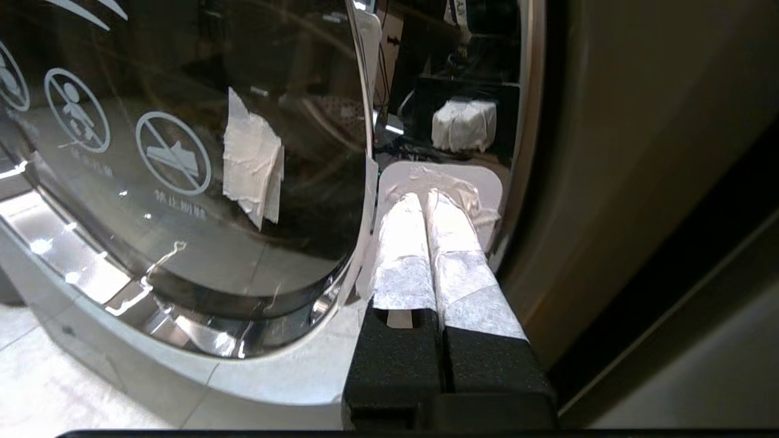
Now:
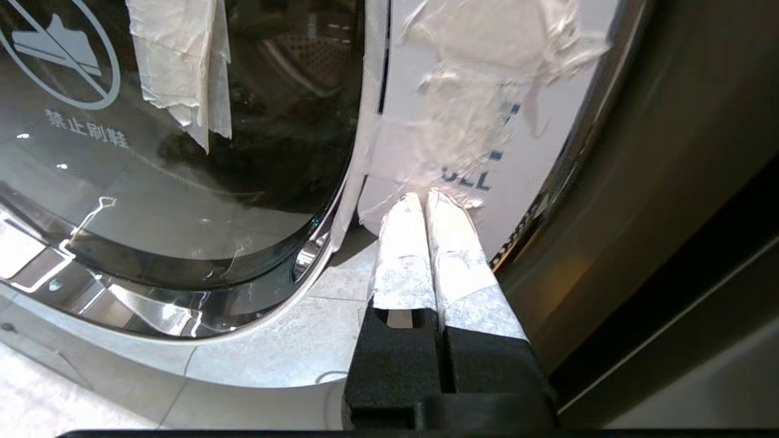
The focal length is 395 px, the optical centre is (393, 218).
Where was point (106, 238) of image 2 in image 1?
[177, 275]
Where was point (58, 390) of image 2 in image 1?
[95, 390]
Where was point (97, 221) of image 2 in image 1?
[170, 261]
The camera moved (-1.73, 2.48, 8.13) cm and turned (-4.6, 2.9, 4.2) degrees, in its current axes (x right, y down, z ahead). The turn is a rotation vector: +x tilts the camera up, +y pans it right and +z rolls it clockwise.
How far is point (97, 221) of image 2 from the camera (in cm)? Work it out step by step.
Same point in image 1: (170, 261)
Lens distortion: small
Corrected for the turn = (170, 261) rotated by (4.6, -2.9, -4.2) degrees = (147, 247)
Disparity in x = 147 - 97 = 50 px
Pixels from centre = 147 - 393 = -246 px
Depth = (focal length · move right - pixels from centre · move ahead) / disparity = (395 · (-1.73) - (-246) · 8.13) / 50 = (-683.35 - (-1999.98)) / 50 = 1316.63 / 50 = 26.3 cm
